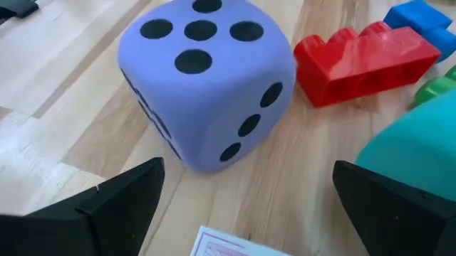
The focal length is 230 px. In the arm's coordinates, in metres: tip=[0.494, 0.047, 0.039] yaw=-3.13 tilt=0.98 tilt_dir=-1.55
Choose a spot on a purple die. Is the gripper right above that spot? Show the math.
Purple die: pixel (206, 60)
Spot straight below the gripper: (246, 202)
Gap right in the image ≈ -0.020 m
Gap up in the image ≈ 0.038 m
Image right, in the arm's axes = (cos(yaw), sin(yaw)) = (cos(-3.13), sin(-3.13)) = (-1.000, -0.012)
Image up, in the arm's axes = (-sin(yaw), cos(yaw)) = (0.012, -1.000)
Move = gap right × image right + gap up × image up = -0.020 × (-1.000, -0.012) + 0.038 × (0.012, -1.000) = (0.020, -0.038) m
New position = tip + move = (0.494, 0.047) + (0.020, -0.038) = (0.514, 0.009) m
Distance to move = √(0.020² + (-0.038)²) = 0.043 m
Lined up (within 0.02 m)? 0.043 ≥ 0.02, so no
